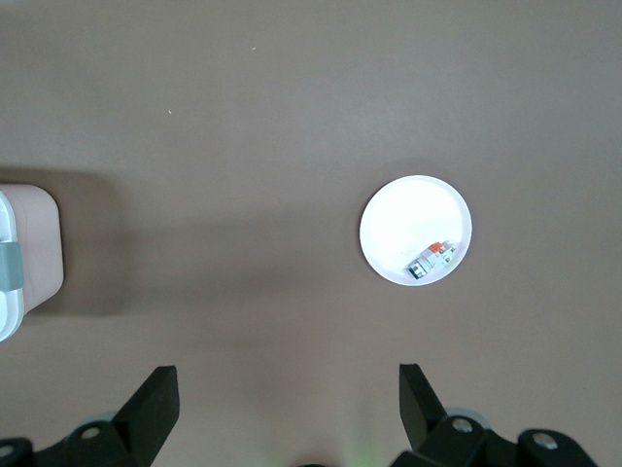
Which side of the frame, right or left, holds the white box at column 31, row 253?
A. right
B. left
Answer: B. left
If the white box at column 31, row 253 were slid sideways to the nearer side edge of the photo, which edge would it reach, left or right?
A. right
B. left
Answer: B. left
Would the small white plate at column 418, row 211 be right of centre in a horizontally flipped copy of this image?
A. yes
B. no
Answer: B. no
